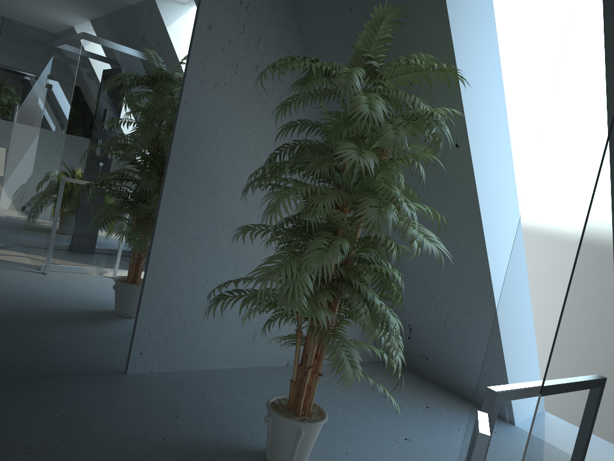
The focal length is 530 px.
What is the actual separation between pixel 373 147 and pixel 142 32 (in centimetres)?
133

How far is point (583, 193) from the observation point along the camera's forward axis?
0.63 m

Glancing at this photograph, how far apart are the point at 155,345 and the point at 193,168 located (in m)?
1.04

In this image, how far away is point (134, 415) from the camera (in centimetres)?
254

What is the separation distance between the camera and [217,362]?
334 centimetres

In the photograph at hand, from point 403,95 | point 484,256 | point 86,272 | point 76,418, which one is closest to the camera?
point 403,95

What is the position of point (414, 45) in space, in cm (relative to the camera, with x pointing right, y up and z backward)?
(52, 90, -260)

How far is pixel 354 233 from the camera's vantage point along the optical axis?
2.30m

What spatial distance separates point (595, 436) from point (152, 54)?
2.65 meters

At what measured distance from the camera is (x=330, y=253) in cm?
203

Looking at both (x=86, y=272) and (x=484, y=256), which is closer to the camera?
(x=86, y=272)

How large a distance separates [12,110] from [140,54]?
67 cm

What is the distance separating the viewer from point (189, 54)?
2850 mm

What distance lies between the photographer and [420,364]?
4.08 m

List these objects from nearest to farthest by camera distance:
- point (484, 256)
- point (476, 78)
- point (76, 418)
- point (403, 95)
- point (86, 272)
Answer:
point (403, 95) < point (76, 418) < point (476, 78) < point (86, 272) < point (484, 256)

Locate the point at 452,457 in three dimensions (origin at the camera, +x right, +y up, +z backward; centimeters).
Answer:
(78, -121, -284)

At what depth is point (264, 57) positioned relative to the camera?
3.11 m

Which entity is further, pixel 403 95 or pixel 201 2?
pixel 201 2

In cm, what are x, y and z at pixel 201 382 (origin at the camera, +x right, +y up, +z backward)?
(-62, -88, -310)

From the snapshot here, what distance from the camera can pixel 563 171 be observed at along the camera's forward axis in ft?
2.10

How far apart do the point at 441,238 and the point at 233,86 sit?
1.50 meters

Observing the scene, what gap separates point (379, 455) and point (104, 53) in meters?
2.42
